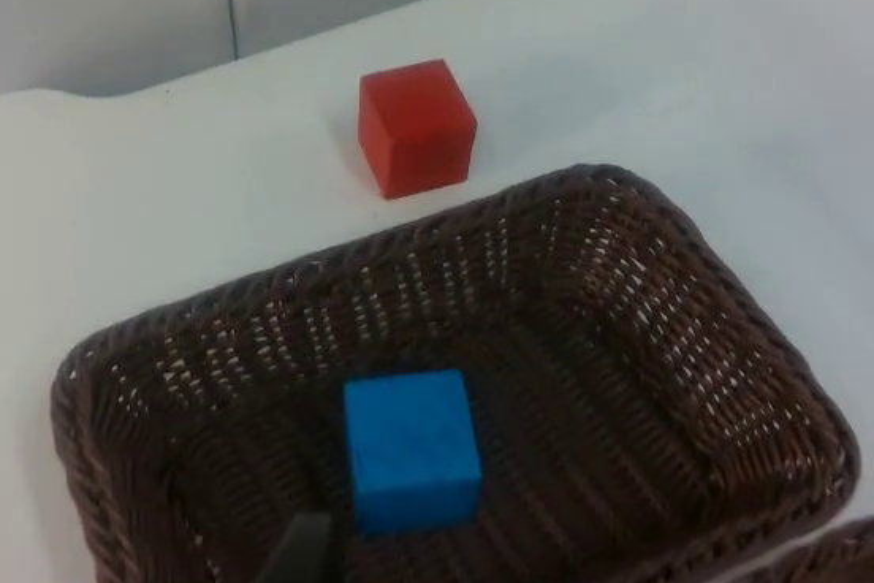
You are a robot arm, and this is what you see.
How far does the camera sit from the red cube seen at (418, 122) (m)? 0.504 m
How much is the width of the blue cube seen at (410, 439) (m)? 0.050 m
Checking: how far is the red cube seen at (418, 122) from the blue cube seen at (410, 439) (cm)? 19.2 cm
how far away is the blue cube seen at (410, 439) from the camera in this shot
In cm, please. 38.4 cm
